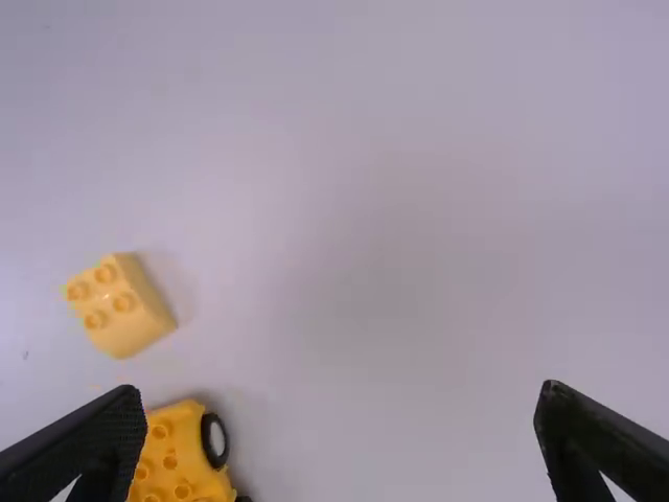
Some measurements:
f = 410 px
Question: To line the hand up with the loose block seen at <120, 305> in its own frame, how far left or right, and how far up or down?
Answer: Left: 10.5 cm and down: 3.5 cm

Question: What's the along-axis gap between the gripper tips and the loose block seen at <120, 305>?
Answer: 9.5 cm

